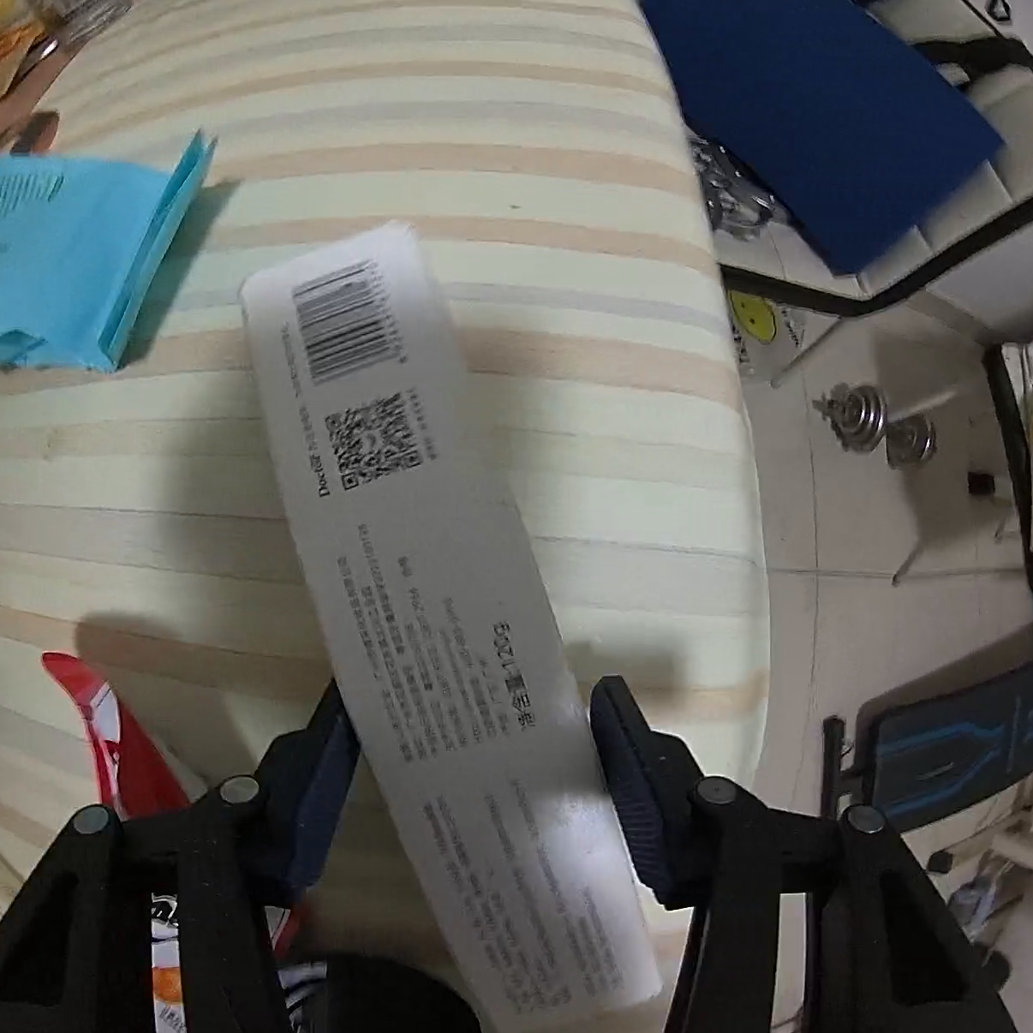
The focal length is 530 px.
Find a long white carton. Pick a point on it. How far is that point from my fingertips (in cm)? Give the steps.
Where the fingertips would meet: pixel (477, 698), depth ~ 12.9 cm
Long white carton: pixel (411, 540), depth ~ 10.7 cm
Forward = object depth - fingertip depth = 10.7 - 12.9 = -2.2 cm
Right of the fingertips ~ -1.4 cm
Down from the fingertips ~ -3.9 cm
Distance = sqrt(forward**2 + right**2 + down**2) = sqrt((-2.2)**2 + (-1.4)**2 + (-3.9)**2) = 4.7 cm
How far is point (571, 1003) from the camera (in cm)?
9.1
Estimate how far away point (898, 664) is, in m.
0.868
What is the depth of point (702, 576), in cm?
13.6
